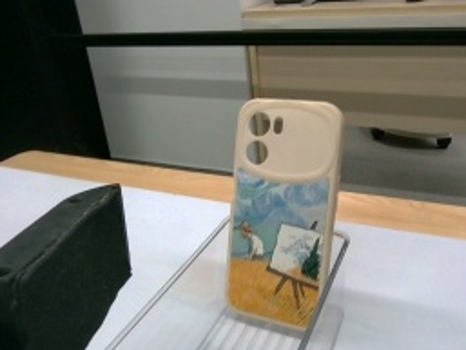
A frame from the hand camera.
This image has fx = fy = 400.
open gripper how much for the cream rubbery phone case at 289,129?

7.8 cm

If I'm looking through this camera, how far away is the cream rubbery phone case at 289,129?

28.3 cm

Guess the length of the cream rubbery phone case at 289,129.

16.5 cm

